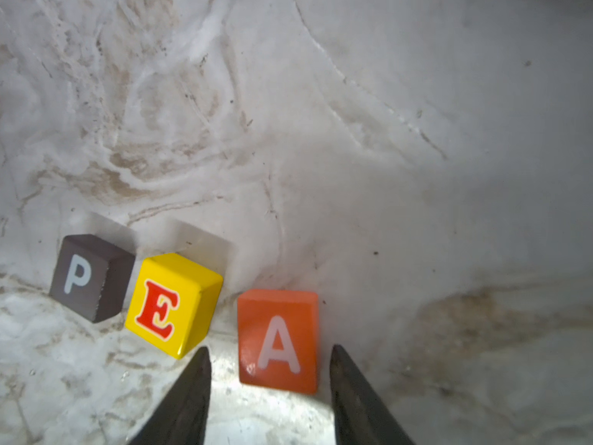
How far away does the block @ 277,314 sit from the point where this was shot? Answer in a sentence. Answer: In camera coordinates, the block @ 277,314 has a depth of 9.2 cm.
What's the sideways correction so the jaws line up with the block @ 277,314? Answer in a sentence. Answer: The left-right offset of the block @ 277,314 with respect to the end effector is 0.2 cm to the right.
